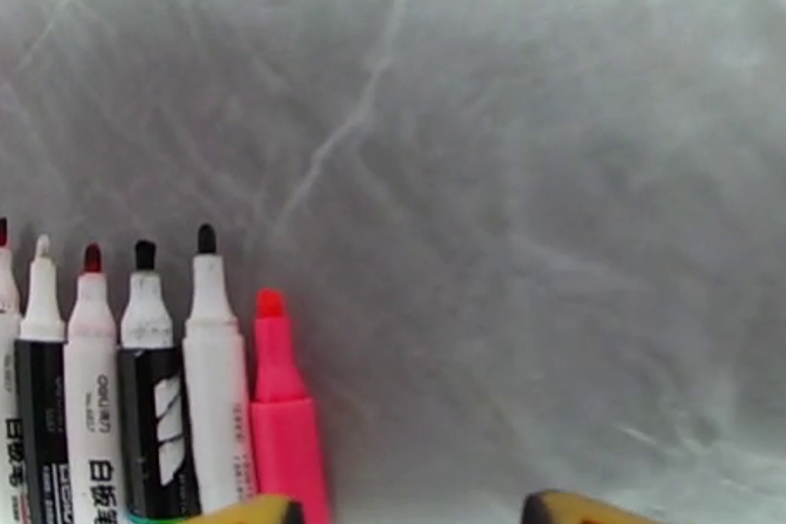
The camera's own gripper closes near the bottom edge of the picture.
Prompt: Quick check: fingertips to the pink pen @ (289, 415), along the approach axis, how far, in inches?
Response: Roughly 2.2 inches.

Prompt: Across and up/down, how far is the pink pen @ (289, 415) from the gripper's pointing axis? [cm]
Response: 3.2 centimeters left, 3.7 centimeters down.

